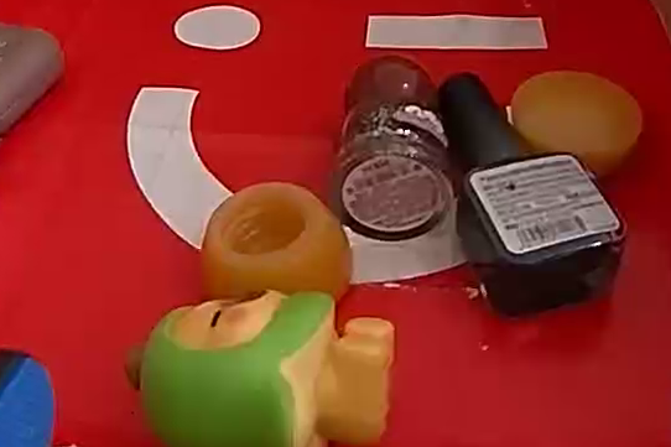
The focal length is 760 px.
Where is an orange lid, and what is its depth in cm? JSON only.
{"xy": [578, 120], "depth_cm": 20.6}
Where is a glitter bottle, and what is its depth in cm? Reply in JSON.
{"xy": [393, 161], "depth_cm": 18.1}
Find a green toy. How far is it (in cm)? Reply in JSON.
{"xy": [256, 378], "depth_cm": 12.4}
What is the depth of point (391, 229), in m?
0.191
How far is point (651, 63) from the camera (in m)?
0.223
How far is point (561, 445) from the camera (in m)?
0.147
